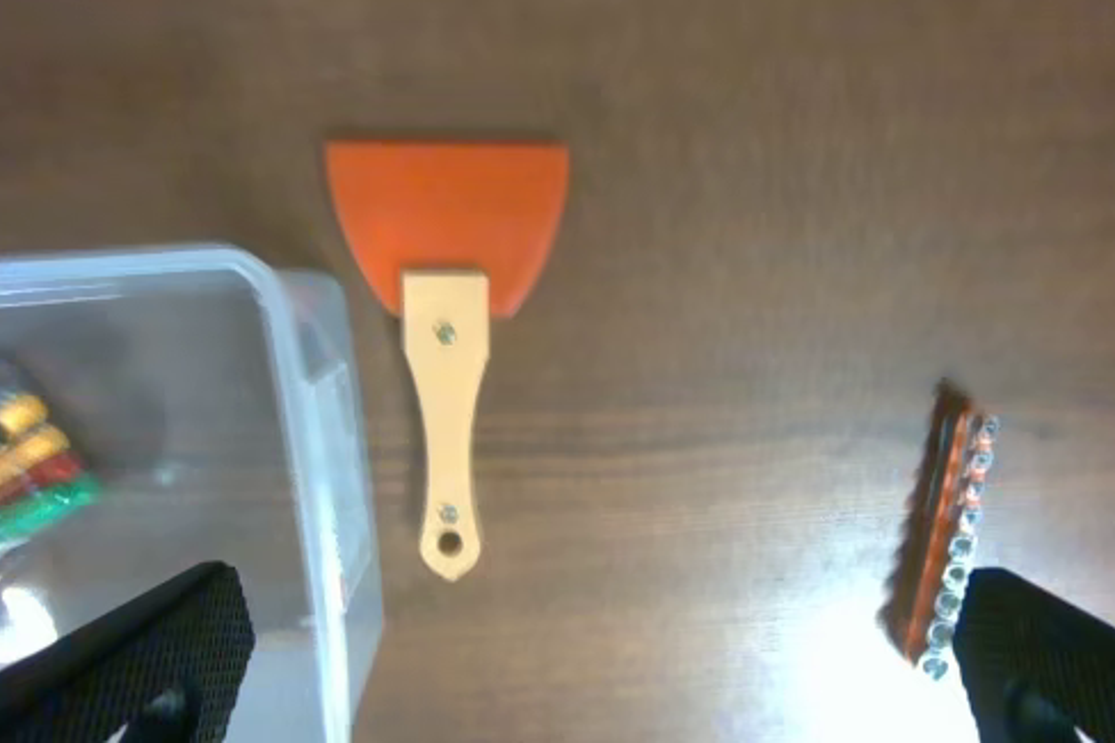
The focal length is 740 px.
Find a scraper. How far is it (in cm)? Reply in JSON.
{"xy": [451, 206], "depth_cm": 31.3}
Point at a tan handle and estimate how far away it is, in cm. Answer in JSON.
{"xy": [446, 296], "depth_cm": 31.3}
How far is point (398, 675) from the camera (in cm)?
33.4
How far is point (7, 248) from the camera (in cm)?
30.8
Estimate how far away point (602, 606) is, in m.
0.334
